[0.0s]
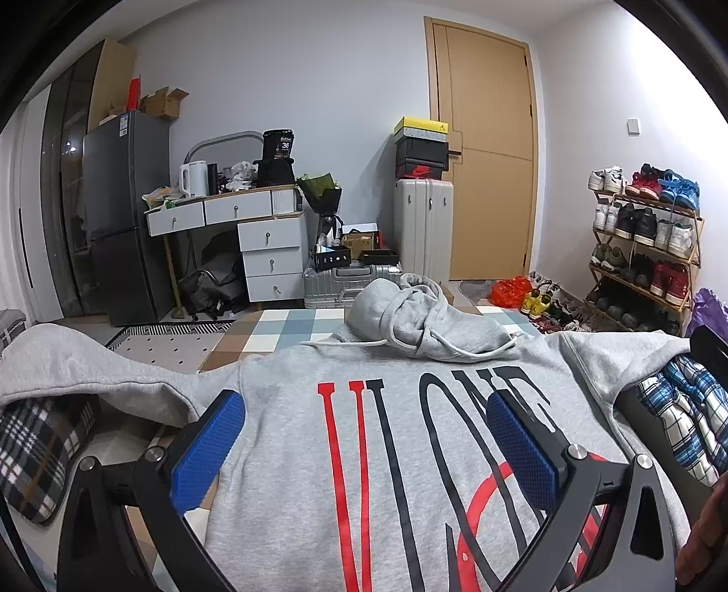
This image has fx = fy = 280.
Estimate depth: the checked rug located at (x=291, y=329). ~547 millimeters
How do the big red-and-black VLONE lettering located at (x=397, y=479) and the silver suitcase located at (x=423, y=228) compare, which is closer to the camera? The big red-and-black VLONE lettering
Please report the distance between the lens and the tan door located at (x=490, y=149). ~1689 millimeters
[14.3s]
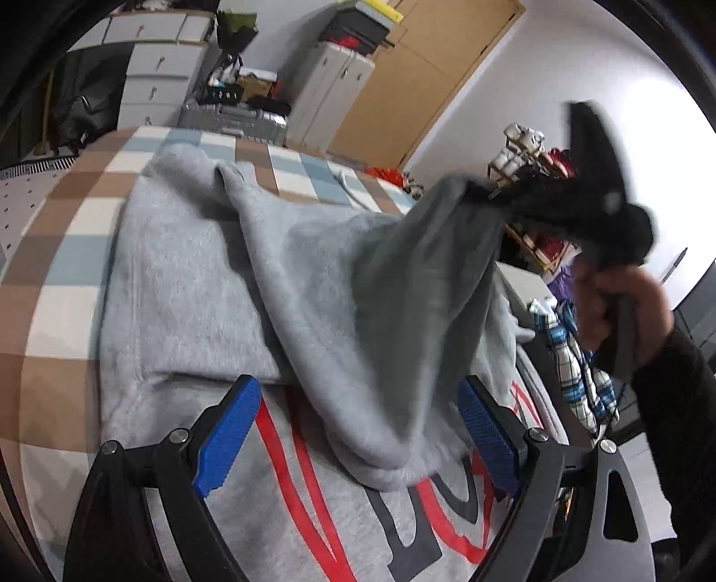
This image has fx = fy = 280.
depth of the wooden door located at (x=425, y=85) ~1587 millimeters
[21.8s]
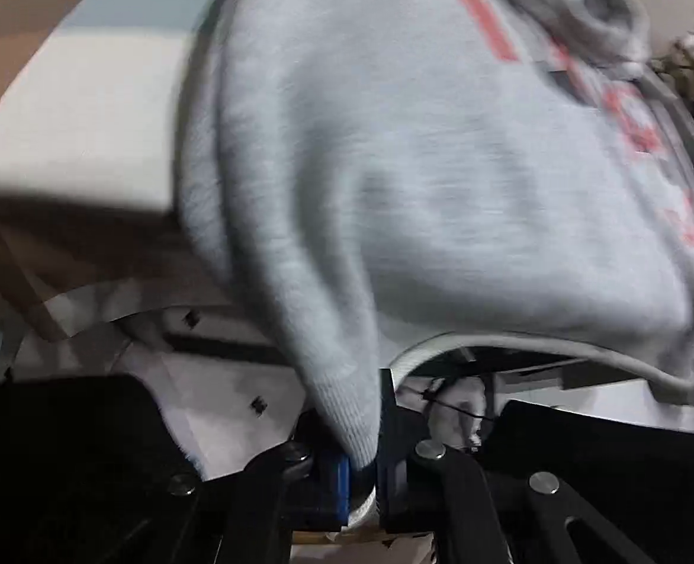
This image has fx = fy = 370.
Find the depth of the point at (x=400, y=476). ~74 millimeters
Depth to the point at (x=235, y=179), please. ~82 millimeters
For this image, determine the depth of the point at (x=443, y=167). ~105 millimeters
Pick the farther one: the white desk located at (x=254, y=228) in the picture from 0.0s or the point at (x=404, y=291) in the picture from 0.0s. The white desk located at (x=254, y=228) in the picture from 0.0s
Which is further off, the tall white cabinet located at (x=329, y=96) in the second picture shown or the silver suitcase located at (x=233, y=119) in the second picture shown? The tall white cabinet
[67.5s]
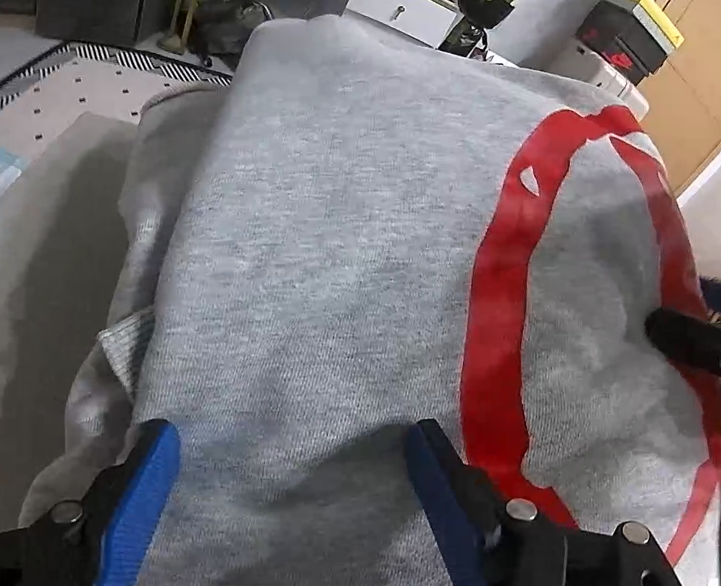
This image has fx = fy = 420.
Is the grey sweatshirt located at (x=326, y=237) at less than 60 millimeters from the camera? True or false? False
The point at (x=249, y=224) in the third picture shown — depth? ~81 millimeters
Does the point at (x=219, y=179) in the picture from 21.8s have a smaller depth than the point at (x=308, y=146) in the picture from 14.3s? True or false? True
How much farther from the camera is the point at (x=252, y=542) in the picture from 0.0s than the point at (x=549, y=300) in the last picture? 27 millimeters
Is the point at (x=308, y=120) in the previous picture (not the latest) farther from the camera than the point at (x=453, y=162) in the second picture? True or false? False
